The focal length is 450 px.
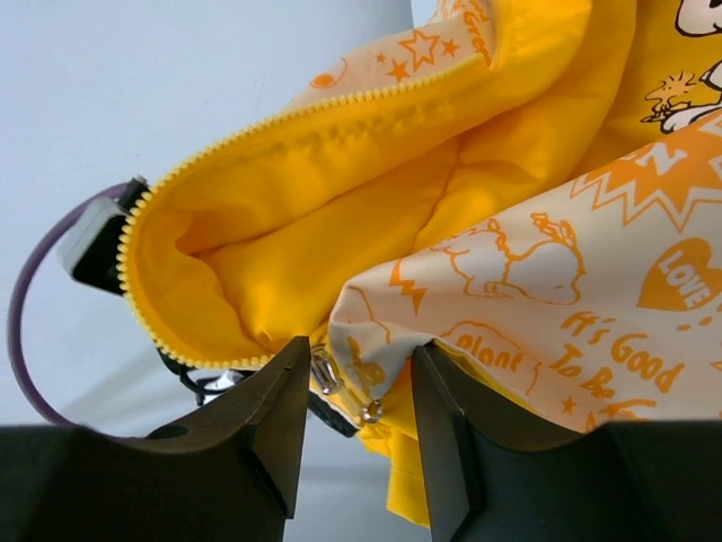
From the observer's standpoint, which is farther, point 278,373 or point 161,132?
point 161,132

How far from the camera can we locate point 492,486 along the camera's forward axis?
5.9cm

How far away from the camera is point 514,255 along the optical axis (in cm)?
15.2

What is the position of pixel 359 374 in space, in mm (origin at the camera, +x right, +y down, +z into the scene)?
(-3, 32, 146)

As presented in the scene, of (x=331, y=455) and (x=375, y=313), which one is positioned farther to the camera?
(x=331, y=455)

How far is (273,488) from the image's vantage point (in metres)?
0.08

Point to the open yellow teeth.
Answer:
(282, 119)

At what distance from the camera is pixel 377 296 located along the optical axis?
0.15m

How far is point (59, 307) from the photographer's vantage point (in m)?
0.73

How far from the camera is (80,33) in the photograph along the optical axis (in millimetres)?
618

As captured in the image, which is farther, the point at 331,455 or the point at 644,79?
the point at 331,455

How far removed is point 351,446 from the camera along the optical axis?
1117 millimetres

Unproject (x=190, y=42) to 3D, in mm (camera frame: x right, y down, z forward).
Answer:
(-267, -349, 655)

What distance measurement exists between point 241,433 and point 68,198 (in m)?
0.78

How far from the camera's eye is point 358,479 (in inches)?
45.93

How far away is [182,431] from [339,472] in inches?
46.33

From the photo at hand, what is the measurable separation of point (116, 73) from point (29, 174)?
202 mm

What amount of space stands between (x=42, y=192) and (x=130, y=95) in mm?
203
